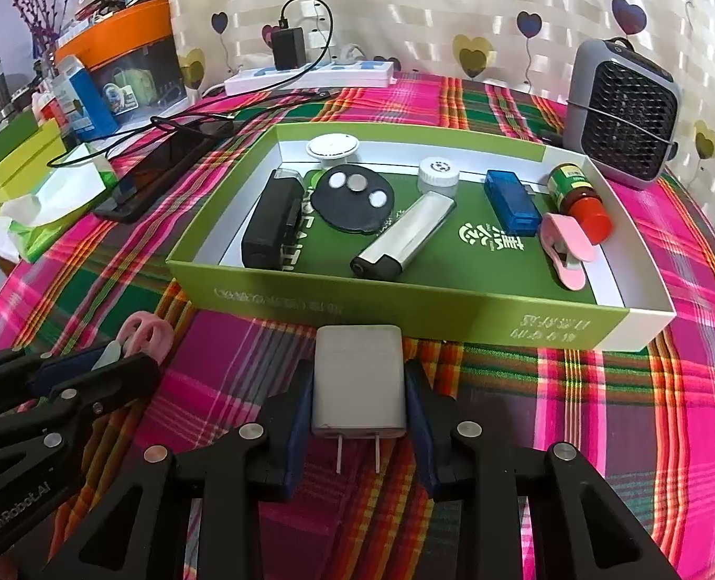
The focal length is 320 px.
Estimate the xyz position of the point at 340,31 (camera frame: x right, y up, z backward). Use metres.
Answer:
(-0.026, 0.419, -0.397)

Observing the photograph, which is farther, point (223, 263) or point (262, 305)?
point (223, 263)

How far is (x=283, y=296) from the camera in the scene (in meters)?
0.128

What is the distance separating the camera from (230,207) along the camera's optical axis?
174 millimetres

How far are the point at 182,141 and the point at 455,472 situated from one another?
35.9 centimetres

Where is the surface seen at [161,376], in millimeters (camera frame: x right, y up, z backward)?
(-94, -42, -130)

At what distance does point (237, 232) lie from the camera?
0.186 metres

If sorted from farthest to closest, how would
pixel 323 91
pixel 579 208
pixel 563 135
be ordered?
pixel 323 91 > pixel 563 135 > pixel 579 208

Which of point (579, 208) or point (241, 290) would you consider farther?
point (579, 208)

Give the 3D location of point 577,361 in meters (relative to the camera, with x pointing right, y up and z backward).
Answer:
(0.104, -0.034, -0.125)

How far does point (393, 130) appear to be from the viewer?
0.674 feet

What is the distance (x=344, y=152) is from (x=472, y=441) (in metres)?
0.168

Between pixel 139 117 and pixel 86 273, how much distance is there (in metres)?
0.415

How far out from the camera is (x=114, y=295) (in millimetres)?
164

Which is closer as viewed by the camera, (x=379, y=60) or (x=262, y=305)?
(x=262, y=305)

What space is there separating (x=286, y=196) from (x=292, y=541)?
160 mm

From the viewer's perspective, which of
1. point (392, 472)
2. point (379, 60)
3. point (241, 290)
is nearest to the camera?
point (392, 472)

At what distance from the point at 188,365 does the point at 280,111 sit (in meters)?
0.313

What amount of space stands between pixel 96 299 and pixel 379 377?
191mm

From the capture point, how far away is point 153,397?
12.3 centimetres

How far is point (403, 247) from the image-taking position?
159mm

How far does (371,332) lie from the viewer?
0.119m

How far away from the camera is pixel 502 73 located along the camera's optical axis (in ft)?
1.277
